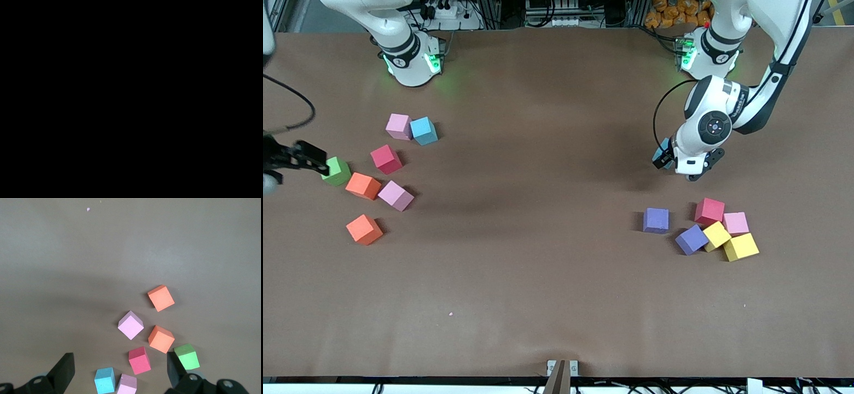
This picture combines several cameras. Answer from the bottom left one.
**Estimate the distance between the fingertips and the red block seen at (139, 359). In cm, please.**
about 39.6 cm

